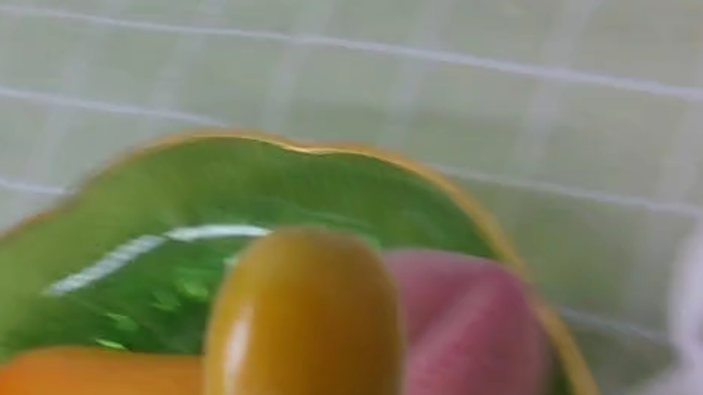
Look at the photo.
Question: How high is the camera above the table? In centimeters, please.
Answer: 38.2cm

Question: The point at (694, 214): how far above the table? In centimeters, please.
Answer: 0.0cm

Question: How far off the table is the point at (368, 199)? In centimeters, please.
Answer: 3.0cm

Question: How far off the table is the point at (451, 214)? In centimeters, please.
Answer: 3.6cm

